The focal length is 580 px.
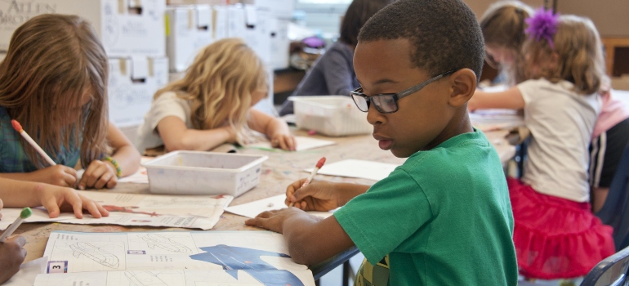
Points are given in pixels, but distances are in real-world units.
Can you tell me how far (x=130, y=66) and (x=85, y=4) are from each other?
0.55m

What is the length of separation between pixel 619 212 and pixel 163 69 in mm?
2215

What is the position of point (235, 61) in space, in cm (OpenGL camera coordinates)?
(-25, 26, -184)

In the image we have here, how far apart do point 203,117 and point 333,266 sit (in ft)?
3.25

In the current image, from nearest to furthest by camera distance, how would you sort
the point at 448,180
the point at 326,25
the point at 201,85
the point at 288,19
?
the point at 448,180 → the point at 201,85 → the point at 288,19 → the point at 326,25

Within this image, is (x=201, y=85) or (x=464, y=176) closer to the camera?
(x=464, y=176)

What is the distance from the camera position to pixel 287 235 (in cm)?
90

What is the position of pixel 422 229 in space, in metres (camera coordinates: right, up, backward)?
(0.15, -0.12, -0.78)

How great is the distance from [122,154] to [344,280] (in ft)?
2.41

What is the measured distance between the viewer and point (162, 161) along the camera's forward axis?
1.25 metres

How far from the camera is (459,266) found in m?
0.77

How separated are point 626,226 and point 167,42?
8.00 ft

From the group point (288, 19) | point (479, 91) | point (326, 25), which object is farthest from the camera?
point (326, 25)

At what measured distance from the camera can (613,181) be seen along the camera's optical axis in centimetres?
185

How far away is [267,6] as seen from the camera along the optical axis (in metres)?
4.00

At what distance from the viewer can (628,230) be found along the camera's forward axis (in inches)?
55.1

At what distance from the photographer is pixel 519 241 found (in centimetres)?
191

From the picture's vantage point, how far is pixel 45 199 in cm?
103

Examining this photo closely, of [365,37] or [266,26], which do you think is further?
[266,26]

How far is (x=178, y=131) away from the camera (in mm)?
1668

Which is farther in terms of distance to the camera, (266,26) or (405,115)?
(266,26)

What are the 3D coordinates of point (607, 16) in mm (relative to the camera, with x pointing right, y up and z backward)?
(1834, 791, -3660)

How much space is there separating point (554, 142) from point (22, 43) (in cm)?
168
